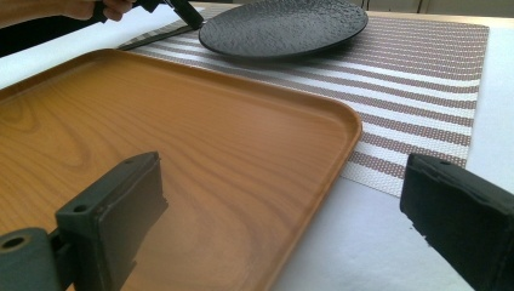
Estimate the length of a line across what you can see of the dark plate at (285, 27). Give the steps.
Actual span ≈ 19.8 cm
Opposite edges: (199, 29), (361, 29)
Span in pixels = 361 - 199 = 162 px
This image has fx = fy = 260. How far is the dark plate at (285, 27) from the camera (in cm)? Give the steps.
Depth = focal length × actual span / span in pixels = 260 × 19.8 / 162 = 31.8 cm
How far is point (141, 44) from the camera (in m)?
0.394
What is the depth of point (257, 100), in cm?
23.5
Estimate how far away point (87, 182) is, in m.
0.186
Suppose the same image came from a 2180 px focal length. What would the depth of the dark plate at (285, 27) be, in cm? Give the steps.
Depth = focal length × actual span / span in pixels = 2180 × 19.8 / 162 = 266.4 cm
